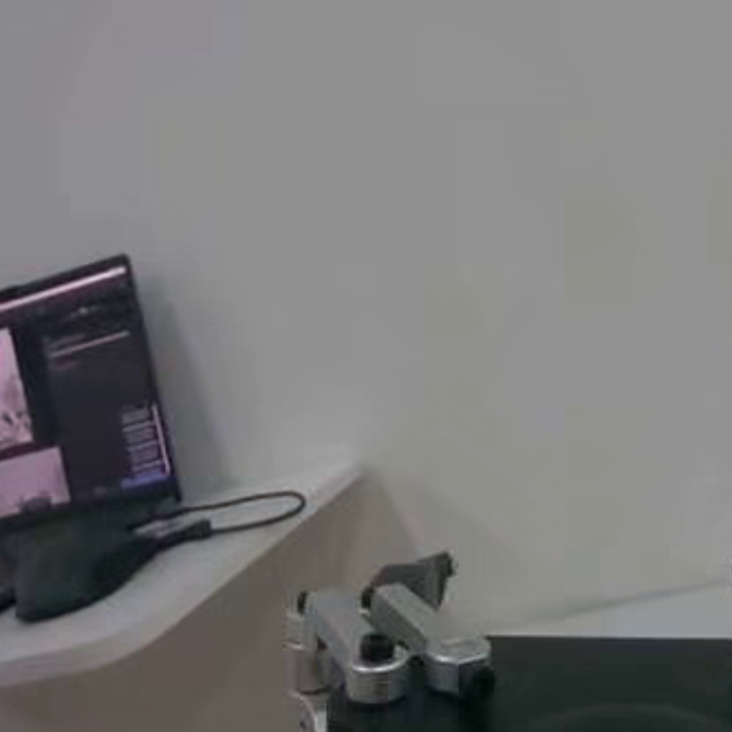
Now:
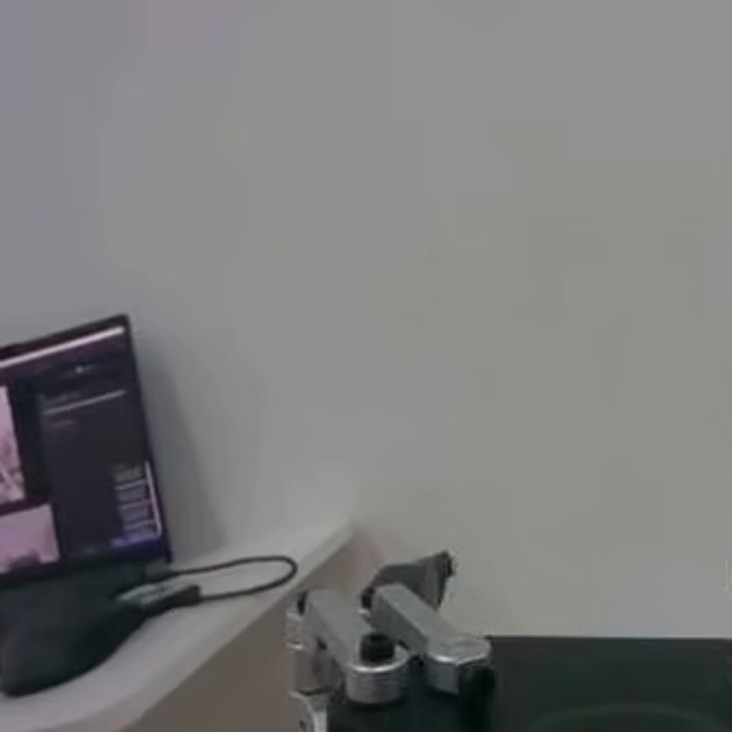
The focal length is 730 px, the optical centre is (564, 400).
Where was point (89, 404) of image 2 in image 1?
[93, 345]
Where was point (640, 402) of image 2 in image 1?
[647, 337]
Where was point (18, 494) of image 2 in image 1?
[27, 437]
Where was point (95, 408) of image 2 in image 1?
[100, 350]
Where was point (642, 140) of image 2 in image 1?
[649, 66]
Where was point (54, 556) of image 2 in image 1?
[64, 497]
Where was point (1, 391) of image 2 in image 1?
[4, 334]
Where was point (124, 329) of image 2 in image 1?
[125, 269]
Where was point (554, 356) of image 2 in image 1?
[560, 291]
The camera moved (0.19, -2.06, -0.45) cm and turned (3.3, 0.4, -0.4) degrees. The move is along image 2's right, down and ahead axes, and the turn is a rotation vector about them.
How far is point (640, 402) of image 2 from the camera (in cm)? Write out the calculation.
Same point in image 1: (647, 337)
Lens distortion: small
With the camera's turn undone = (647, 337) rotated by (-3.3, -0.4, 0.4) degrees = (642, 380)
Shift in y = 380 − 402 = -22 px
Pixels from centre = 380 − 400 = -20 px
Depth = (focal length × move down − pixels from centre × move ahead) ÷ shift = (730 × (-2.06) − (-20) × (-0.45)) ÷ (-22) = (-1503.8 − 9) ÷ (-22) = -1512.8 ÷ (-22) = 68.8 cm
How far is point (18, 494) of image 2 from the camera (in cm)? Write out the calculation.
Same point in image 1: (27, 437)
Lens distortion: too large to triangulate
Depth by eye ≈ 70.8 cm
